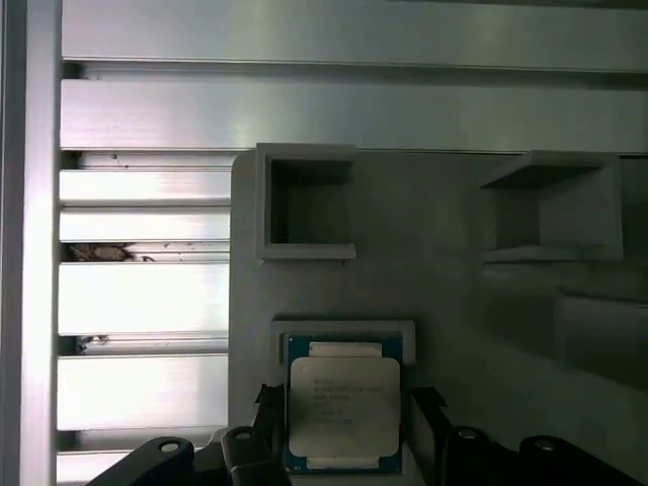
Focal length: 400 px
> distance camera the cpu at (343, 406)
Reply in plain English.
The cpu at (343, 406) appears at a camera distance of 15.4cm.
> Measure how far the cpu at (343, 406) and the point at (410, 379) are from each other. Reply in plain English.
The distance of the cpu at (343, 406) from the point at (410, 379) is about 3.3cm.
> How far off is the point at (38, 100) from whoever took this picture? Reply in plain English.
In this image, the depth of the point at (38, 100) is roughly 17.1cm.
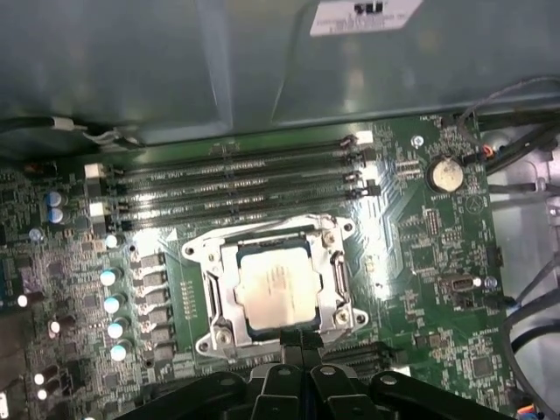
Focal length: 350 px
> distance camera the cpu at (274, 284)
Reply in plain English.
The cpu at (274, 284) appears at a camera distance of 19.9cm.
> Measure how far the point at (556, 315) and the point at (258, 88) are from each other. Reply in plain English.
The distance of the point at (556, 315) from the point at (258, 88) is about 25.5cm.
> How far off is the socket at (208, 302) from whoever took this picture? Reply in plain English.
In this image, the depth of the socket at (208, 302) is roughly 19.8cm.
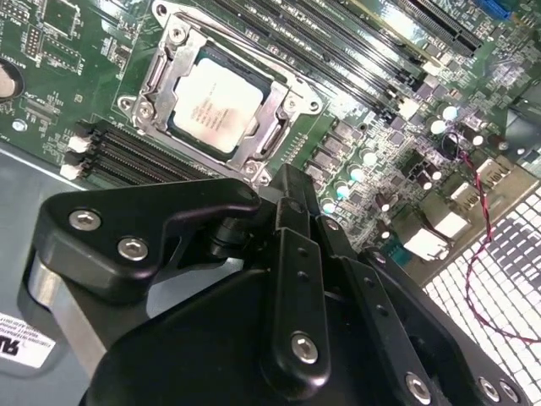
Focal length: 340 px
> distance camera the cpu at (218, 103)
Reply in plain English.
The cpu at (218, 103) appears at a camera distance of 18.8cm.
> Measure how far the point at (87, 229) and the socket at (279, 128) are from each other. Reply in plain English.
The distance of the point at (87, 229) from the socket at (279, 128) is about 14.4cm.
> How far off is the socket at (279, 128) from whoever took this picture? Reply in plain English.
In this image, the depth of the socket at (279, 128) is roughly 19.7cm.
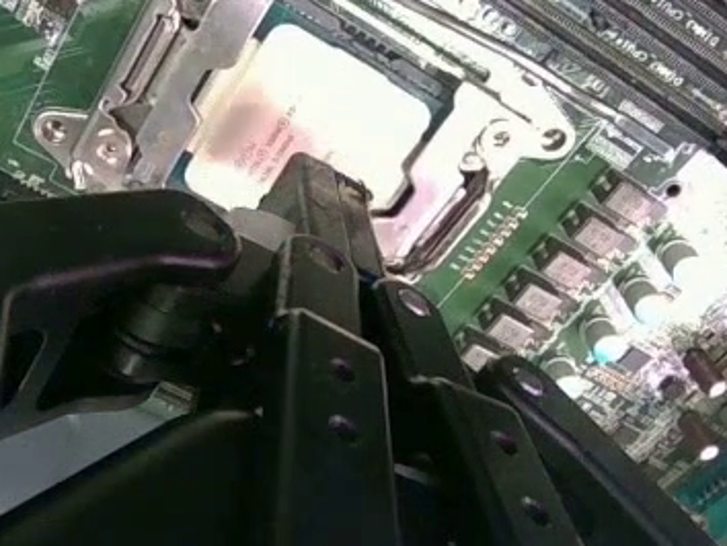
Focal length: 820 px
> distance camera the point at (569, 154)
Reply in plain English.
The point at (569, 154) appears at a camera distance of 18.9cm.
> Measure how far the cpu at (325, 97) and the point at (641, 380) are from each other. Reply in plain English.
The distance of the cpu at (325, 97) from the point at (641, 380) is about 12.0cm.
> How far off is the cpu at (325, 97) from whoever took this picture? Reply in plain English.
In this image, the depth of the cpu at (325, 97) is roughly 16.8cm.
